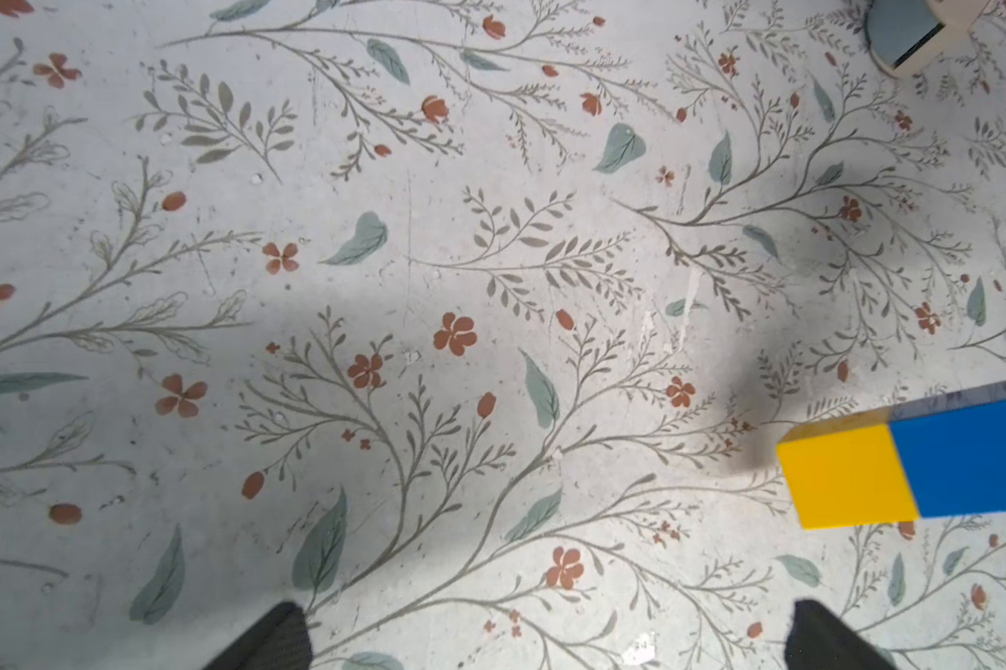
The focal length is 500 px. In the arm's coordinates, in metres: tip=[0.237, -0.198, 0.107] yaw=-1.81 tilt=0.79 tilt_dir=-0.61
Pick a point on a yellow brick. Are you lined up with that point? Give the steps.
Yellow brick: pixel (838, 456)
Spot straight below the gripper: (454, 558)
Error right in the picture ≈ 0.129 m
Error up in the picture ≈ 0.033 m
Picture right, in the arm's axes = (cos(yaw), sin(yaw)) = (cos(-1.81), sin(-1.81)) = (-0.237, -0.972)
Picture up, in the arm's axes = (-sin(yaw), cos(yaw)) = (0.972, -0.237)
Move = error right × picture right + error up × picture up = 0.129 × (-0.237, -0.972) + 0.033 × (0.972, -0.237) = (0.002, -0.133) m
Target = tip + move = (0.237, -0.198) + (0.002, -0.133) = (0.239, -0.331) m
Distance to move = √(0.002² + (-0.133)²) = 0.133 m
Lined up (within 0.02 m)? 0.133 ≥ 0.02, so no
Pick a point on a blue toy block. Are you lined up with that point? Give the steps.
Blue toy block: pixel (977, 452)
Spot straight below the gripper: (454, 558)
Error right in the picture ≈ 0.146 m
Error up in the picture ≈ 0.033 m
Picture right, in the arm's axes = (cos(yaw), sin(yaw)) = (cos(-1.81), sin(-1.81)) = (-0.237, -0.972)
Picture up, in the arm's axes = (-sin(yaw), cos(yaw)) = (0.972, -0.237)
Move = error right × picture right + error up × picture up = 0.146 × (-0.237, -0.972) + 0.033 × (0.972, -0.237) = (-0.003, -0.150) m
Target = tip + move = (0.237, -0.198) + (-0.003, -0.150) = (0.234, -0.348) m
Distance to move = √((-0.003)² + (-0.150)²) = 0.150 m
Lined up (within 0.02 m)? 0.150 ≥ 0.02, so no
